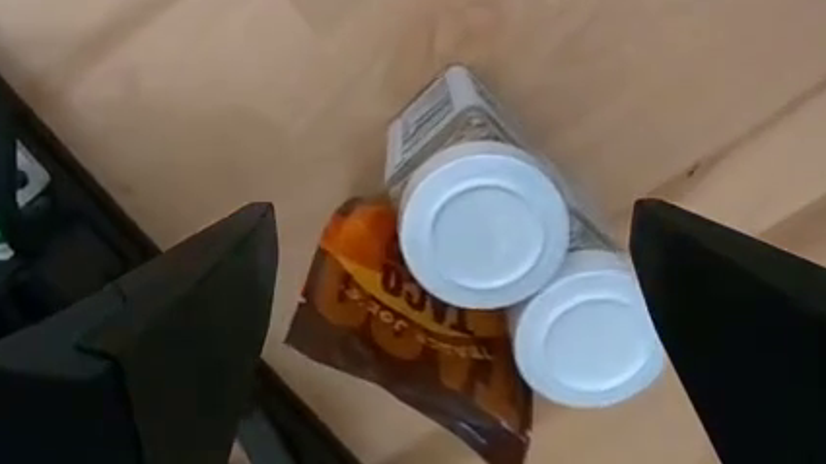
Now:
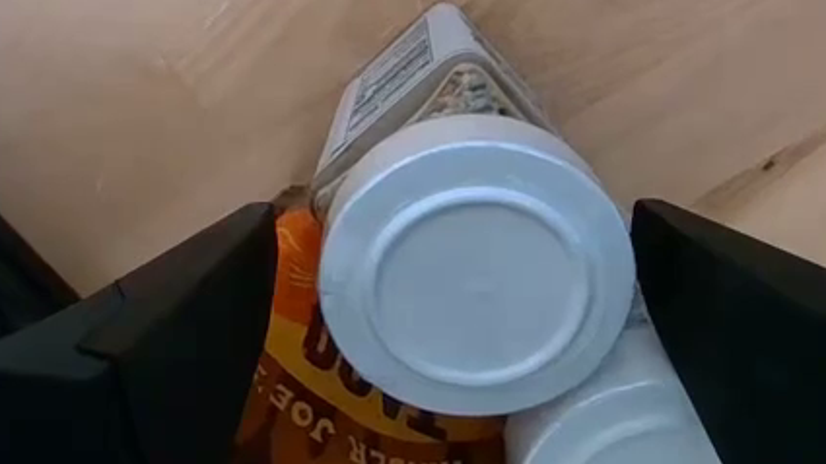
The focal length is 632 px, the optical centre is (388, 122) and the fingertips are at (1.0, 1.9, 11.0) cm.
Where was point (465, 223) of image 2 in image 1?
[475, 198]
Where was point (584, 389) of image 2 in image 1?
[549, 286]
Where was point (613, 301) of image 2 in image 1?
[559, 236]
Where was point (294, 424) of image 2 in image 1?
[383, 321]
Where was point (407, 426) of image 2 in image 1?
[448, 328]
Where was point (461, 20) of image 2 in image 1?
[469, 79]
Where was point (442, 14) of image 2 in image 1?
[456, 75]
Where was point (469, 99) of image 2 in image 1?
[477, 132]
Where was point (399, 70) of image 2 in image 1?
[431, 115]
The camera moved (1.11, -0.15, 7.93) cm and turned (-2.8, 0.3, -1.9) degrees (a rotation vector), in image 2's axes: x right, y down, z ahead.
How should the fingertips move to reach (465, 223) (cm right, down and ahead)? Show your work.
Same point in image 1: (475, 198)
Lens distortion: small
Without the rotation = (475, 198) rotated by (2.8, -0.3, 1.9) degrees = (469, 170)
Parallax in y = 170 - 223 = -53 px
Pixels from centre = 170 - 122 = 48 px
Depth = (focal length * move down - pixels from centre * move ahead) / parallax = (632 * (-0.15) - 48 * 7.93) / (-53) = (-94.8 - 380.64) / (-53) = -475.44 / (-53) = 9.0 cm
Right of the camera = (x - centre x) * depth / focal length = (465 - 388) * 9.0 / 632 = 1.1 cm
Down from the camera = (y - centre y) * depth / focal length = (223 - 122) * 9.0 / 632 = 1.4 cm
Offset = (right, down, depth) - fingertips = (1.1, 1.4, 9.0) - (1.0, 1.9, 11.0) = (0.1, -0.5, -2.0) cm
Between the fingers? maybe
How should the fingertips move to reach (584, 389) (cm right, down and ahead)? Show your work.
Same point in image 1: (549, 286)
Lens distortion: small
Without the rotation = (549, 286) rotated by (2.8, -0.3, 1.9) degrees = (539, 258)
Parallax in y = 258 - 389 = -131 px
Pixels from centre = 258 - 122 = 136 px
Depth = (focal length * move down - pixels from centre * move ahead) / parallax = (632 * (-0.15) - 136 * 7.93) / (-131) = (-94.8 - 1078.48) / (-131) = -1173.28 / (-131) = 9.0 cm
Right of the camera = (x - centre x) * depth / focal length = (584 - 388) * 9.0 / 632 = 2.8 cm
Down from the camera = (y - centre y) * depth / focal length = (389 - 122) * 9.0 / 632 = 3.8 cm
Offset = (right, down, depth) - fingertips = (2.8, 3.8, 9.0) - (1.0, 1.9, 11.0) = (1.8, 1.9, -2.0) cm
Between the fingers? maybe
